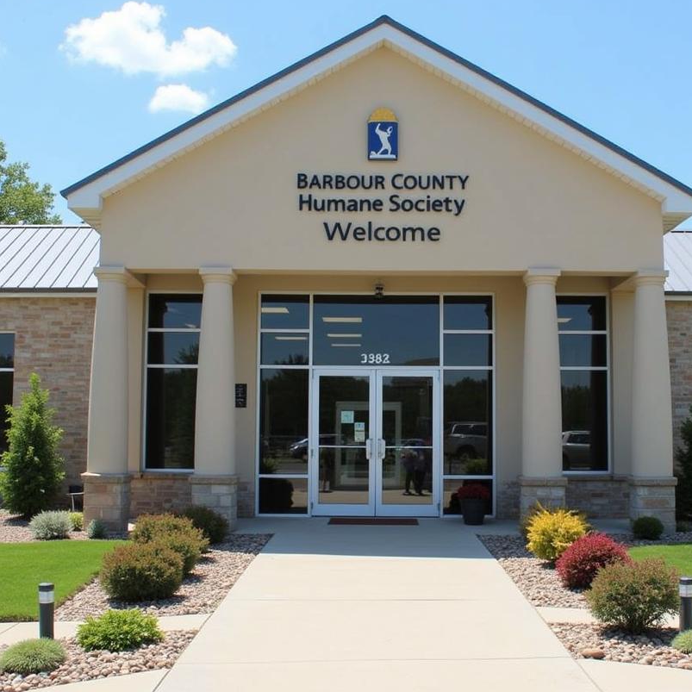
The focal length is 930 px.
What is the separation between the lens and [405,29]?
609 inches

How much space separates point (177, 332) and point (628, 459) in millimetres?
8824

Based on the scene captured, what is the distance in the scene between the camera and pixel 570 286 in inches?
690

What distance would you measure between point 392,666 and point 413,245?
8.71m

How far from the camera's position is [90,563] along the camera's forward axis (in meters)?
12.5

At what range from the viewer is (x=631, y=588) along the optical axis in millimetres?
8670

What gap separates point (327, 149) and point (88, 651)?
9.68m

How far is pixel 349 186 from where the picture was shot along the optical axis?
50.9 feet

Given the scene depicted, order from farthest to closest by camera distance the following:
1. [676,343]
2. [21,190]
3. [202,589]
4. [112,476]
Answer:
[21,190] → [676,343] → [112,476] → [202,589]

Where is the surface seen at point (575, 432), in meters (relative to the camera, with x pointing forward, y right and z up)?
(17.50, 4.36, -1.64)

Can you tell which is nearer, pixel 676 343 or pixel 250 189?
pixel 250 189

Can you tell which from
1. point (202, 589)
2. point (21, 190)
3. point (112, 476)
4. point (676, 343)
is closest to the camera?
point (202, 589)

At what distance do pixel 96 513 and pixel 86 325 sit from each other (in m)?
4.80

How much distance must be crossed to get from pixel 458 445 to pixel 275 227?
5.34 m

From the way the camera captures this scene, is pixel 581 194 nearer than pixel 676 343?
Yes

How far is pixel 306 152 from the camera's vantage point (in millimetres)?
15672

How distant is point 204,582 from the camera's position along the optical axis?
11543 millimetres

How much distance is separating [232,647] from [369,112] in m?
9.94

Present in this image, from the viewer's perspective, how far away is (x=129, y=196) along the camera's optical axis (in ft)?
51.6

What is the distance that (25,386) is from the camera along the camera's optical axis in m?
18.9

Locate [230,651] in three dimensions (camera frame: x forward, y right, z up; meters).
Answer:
(8.46, -1.04, -2.77)

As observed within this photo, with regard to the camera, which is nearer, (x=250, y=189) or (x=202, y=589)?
(x=202, y=589)

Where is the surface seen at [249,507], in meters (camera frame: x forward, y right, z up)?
(17.13, -1.77, -2.96)
